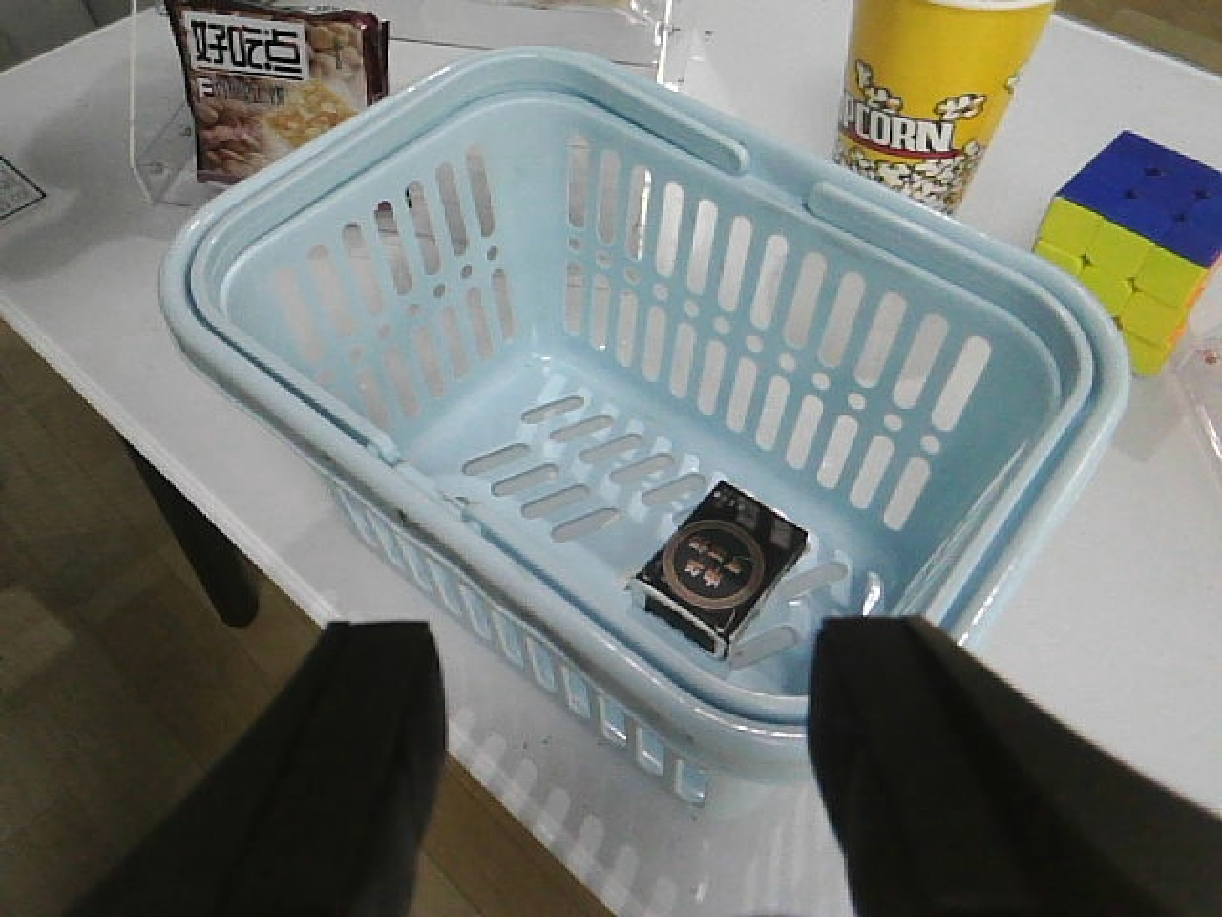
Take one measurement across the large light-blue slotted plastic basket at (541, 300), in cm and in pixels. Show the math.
Actual size ~ 26.1 cm
Opposite edges: (441, 607), (800, 155)
Size in pixels = sqrt((800 - 441)**2 + (607 - 155)**2) = 577 px
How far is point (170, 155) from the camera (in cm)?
66.1
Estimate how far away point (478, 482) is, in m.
0.508
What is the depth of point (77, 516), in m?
1.397
